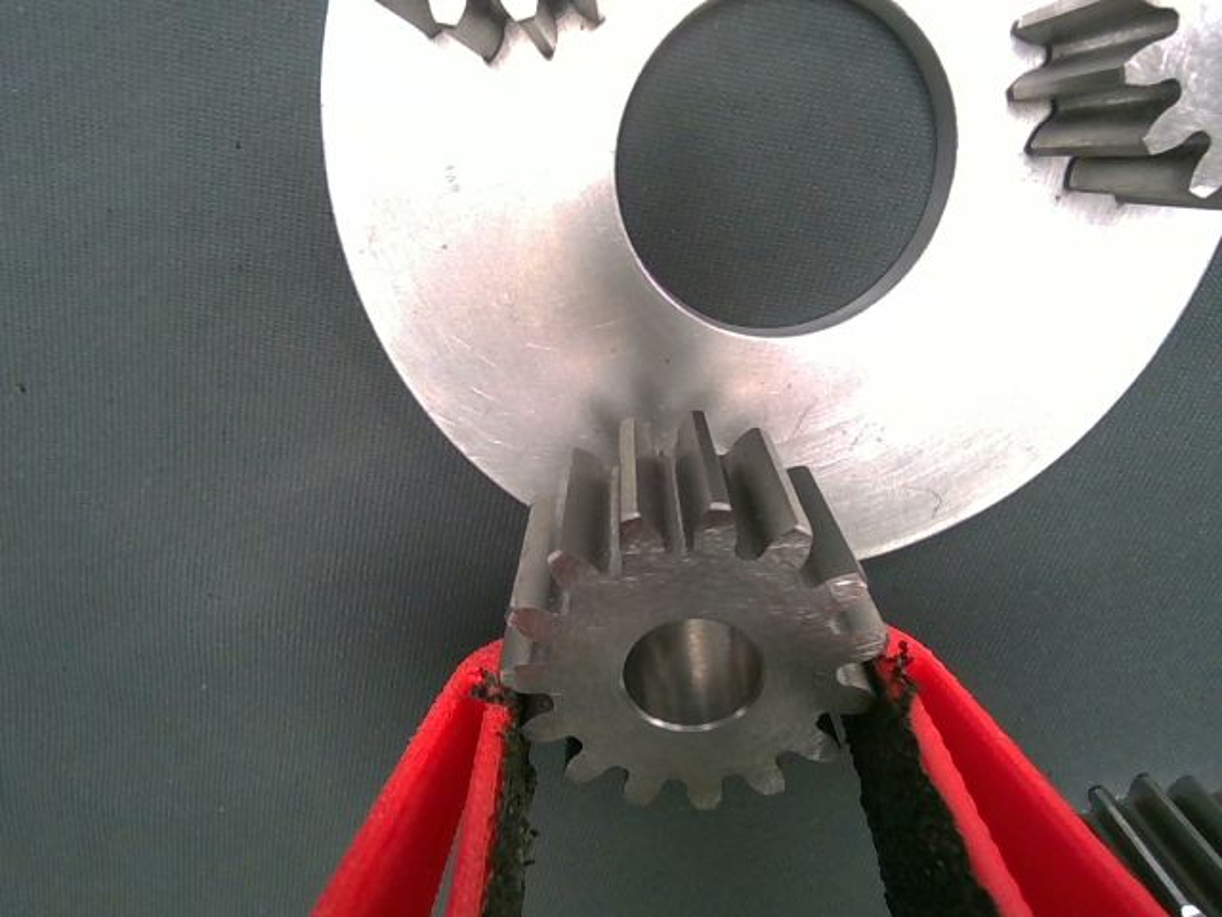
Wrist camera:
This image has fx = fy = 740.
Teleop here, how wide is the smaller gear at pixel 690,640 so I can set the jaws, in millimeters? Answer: My estimate is 40 millimeters.
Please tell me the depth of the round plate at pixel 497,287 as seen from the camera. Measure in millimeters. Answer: The depth is 113 millimeters.
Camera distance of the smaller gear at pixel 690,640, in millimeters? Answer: Depth: 88 millimeters.
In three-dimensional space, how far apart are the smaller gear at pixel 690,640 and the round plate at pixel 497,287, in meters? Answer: I get 0.061 meters.
